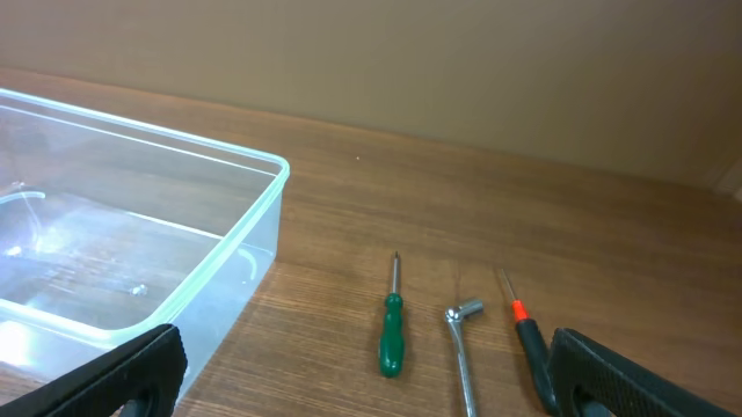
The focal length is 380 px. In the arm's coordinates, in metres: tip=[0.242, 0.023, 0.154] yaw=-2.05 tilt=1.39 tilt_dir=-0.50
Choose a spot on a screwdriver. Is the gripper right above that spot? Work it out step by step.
Screwdriver: pixel (392, 342)
Going straight down, the gripper lands: below the image
Error right in the image ≈ 0.039 m
Error up in the image ≈ 0.112 m
Image right, in the arm's axes = (cos(yaw), sin(yaw)) = (cos(-2.05), sin(-2.05)) = (-0.461, -0.887)
Image up, in the arm's axes = (-sin(yaw), cos(yaw)) = (0.887, -0.461)
Move = error right × image right + error up × image up = 0.039 × (-0.461, -0.887) + 0.112 × (0.887, -0.461) = (0.081, -0.086) m
Target = tip + move = (0.242, 0.023) + (0.081, -0.086) = (0.323, -0.063) m
Length of the move = √(0.081² + (-0.086)²) = 0.118 m
Lined up (within 0.02 m)? 0.118 ≥ 0.02, so no
